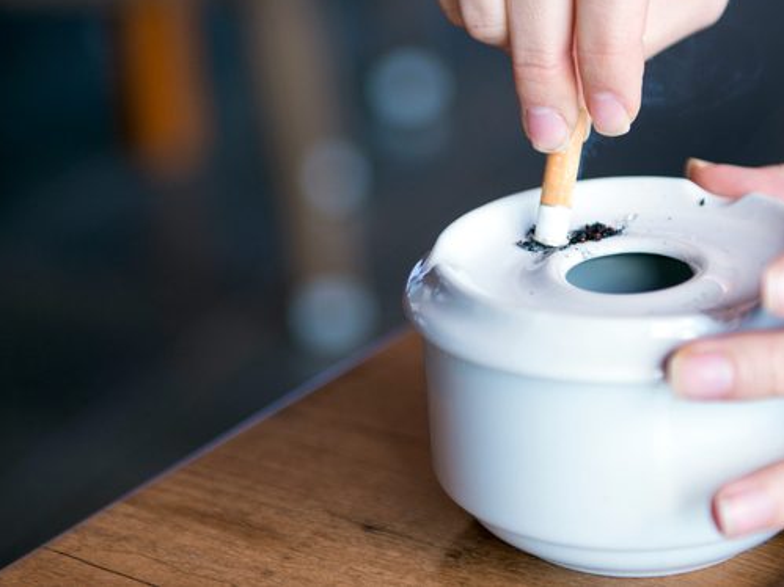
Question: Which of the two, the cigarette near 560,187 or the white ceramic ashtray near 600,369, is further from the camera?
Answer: The cigarette lies farther out.

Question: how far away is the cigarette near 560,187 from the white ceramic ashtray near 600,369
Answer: Around 7.5 cm.

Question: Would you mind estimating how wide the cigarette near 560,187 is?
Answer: Roughly 0.8 cm.

